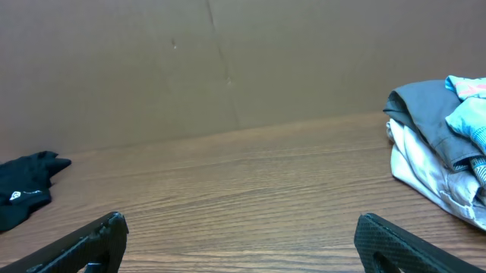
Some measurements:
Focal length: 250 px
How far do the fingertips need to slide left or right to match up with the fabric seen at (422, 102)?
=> Close to 26.1 cm to the right.
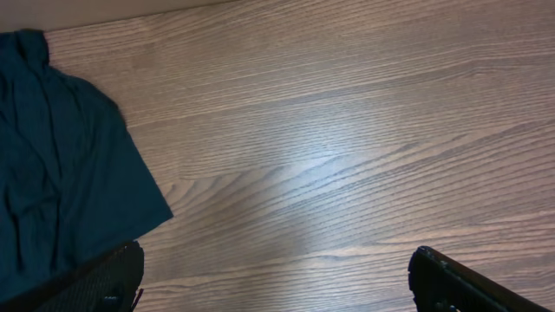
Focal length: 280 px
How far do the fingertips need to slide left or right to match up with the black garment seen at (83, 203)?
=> Close to 25.8 cm to the left.
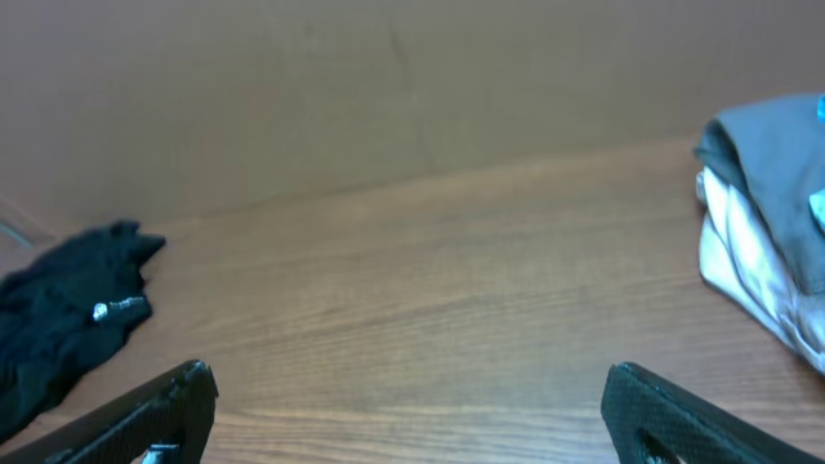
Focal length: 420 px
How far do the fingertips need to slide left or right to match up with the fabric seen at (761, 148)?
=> Close to 28.9 cm to the right.
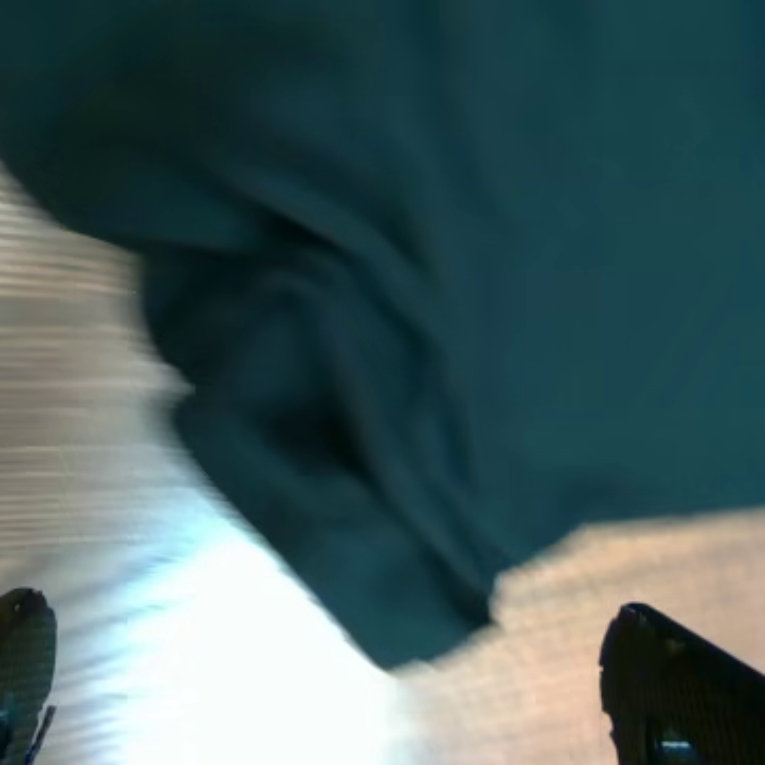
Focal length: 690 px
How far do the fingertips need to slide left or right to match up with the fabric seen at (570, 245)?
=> Close to 8.5 cm to the right.
